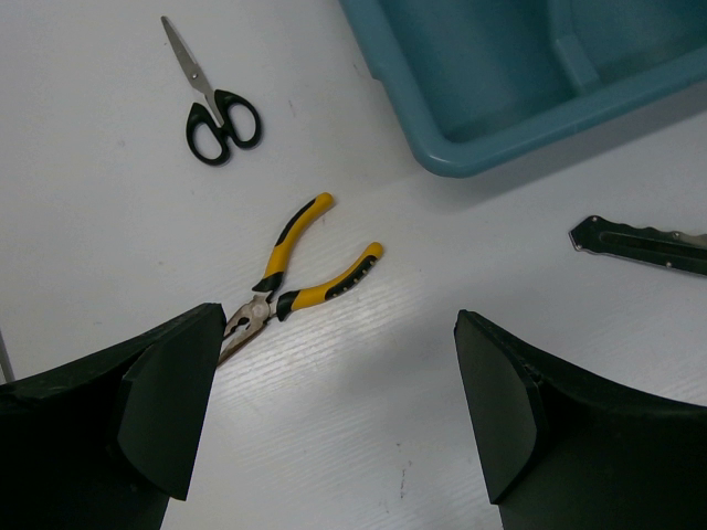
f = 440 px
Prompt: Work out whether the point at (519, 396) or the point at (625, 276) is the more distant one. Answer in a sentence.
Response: The point at (625, 276) is deeper.

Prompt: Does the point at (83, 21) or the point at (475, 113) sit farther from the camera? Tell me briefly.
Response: The point at (83, 21), I'd say.

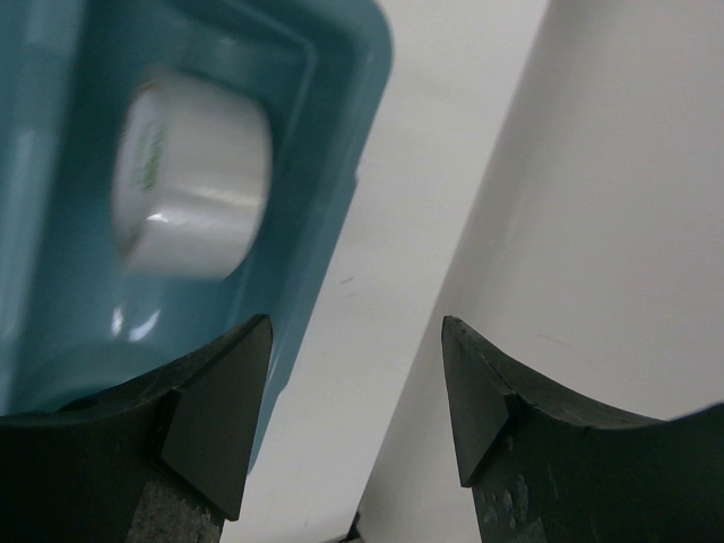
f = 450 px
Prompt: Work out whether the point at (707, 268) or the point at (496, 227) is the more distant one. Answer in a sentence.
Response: The point at (496, 227) is deeper.

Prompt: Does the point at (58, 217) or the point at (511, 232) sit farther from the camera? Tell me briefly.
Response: The point at (511, 232), I'd say.

